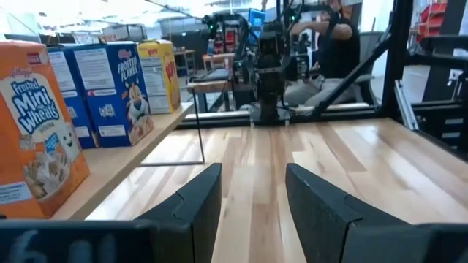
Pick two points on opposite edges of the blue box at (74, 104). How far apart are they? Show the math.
True size ≈ 12.3 cm
Edge pixels: (61, 44), (84, 148)
Apparent size = √((84 - 61)² + (148 - 44)²) = 107 px
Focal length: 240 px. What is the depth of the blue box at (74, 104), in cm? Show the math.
Distance = focal length · true size / apparent size = 240 · 12.3 / 107 = 27.6 cm
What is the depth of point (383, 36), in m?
0.649
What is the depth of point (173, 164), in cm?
56.6
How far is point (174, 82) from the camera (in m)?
0.451
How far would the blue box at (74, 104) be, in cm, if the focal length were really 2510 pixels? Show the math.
Distance = focal length · true size / apparent size = 2510 · 12.3 / 107 = 288.5 cm
